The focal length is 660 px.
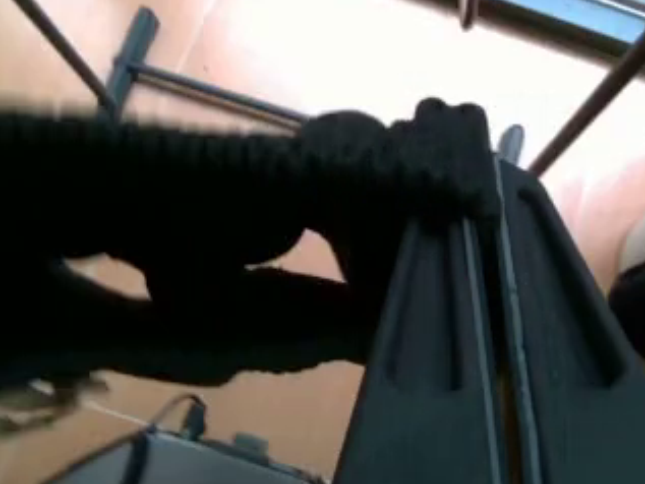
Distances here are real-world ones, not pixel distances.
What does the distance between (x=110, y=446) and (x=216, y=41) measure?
0.771 meters

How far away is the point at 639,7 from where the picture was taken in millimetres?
1263

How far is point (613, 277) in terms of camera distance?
3.988 ft

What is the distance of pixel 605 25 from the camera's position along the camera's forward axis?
1.265 m

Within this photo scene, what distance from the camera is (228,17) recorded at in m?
1.334

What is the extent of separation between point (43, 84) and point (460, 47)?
80.8 cm

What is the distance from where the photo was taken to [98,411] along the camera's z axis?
3.916 feet

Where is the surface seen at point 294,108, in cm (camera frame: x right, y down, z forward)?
(-5.0, -25.8, 129.1)

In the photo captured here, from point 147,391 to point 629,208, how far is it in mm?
965

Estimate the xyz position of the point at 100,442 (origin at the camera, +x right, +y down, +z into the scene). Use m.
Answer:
(-0.363, 0.336, 1.186)

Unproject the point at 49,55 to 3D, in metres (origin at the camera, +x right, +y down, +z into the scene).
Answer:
(-0.510, -0.356, 1.327)

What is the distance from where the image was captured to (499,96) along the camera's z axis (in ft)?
4.230

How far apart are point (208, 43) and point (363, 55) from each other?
0.994 ft

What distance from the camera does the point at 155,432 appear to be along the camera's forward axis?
37.63 inches

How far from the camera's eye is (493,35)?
4.321 ft

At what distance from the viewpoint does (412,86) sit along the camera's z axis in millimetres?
1296
